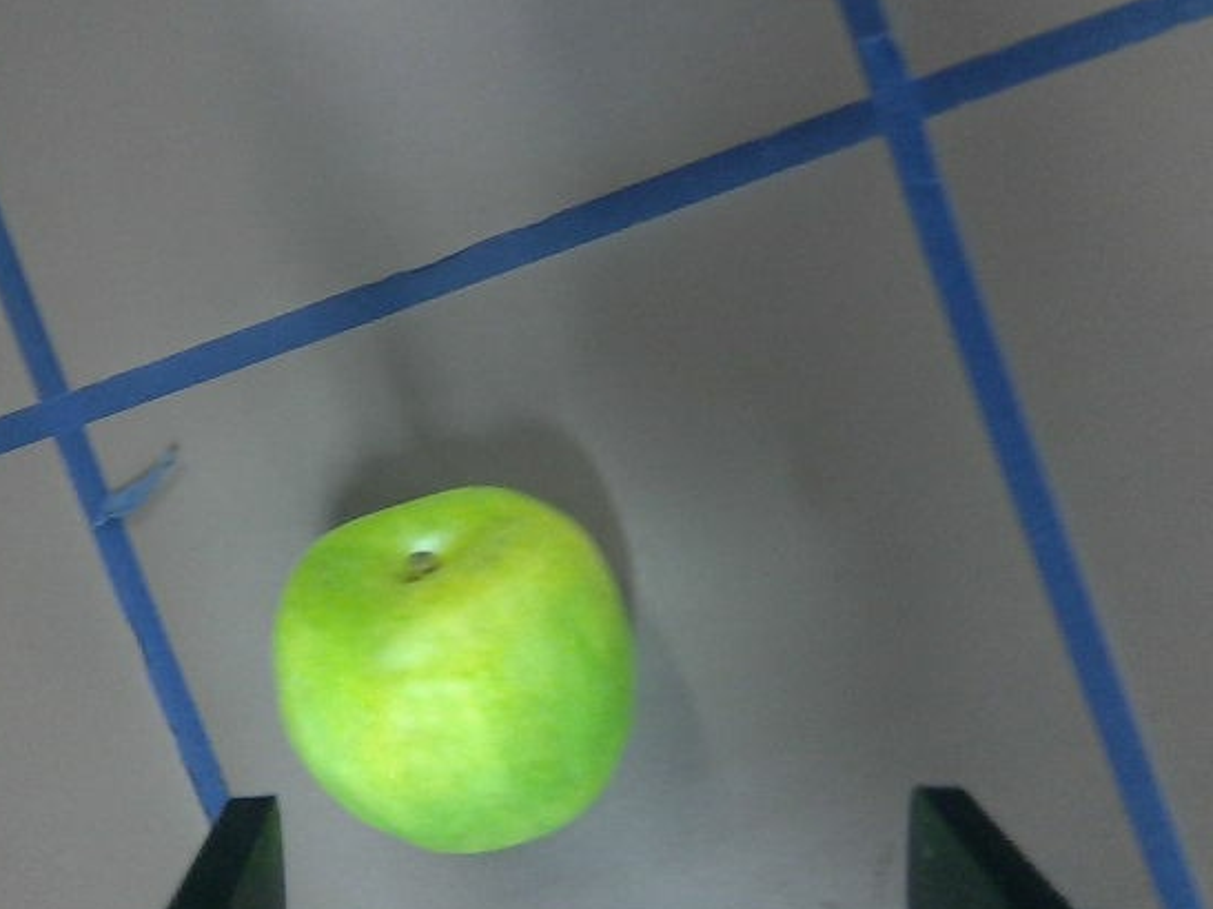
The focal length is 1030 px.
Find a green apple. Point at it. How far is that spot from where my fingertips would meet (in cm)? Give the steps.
Where the fingertips would meet: pixel (589, 814), depth ~ 16.0 cm
Green apple: pixel (455, 635), depth ~ 21.5 cm
Ahead = object depth - fingertip depth = 21.5 - 16.0 = 5.5 cm
Right of the fingertips ~ -2.4 cm
Down from the fingertips ~ -1.8 cm
Straight-line distance = sqrt(ahead**2 + right**2 + down**2) = sqrt(5.5**2 + (-2.4)**2 + (-1.8)**2) = 6.3 cm
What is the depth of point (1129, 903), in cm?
26.9
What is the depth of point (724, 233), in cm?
26.3
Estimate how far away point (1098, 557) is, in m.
0.261
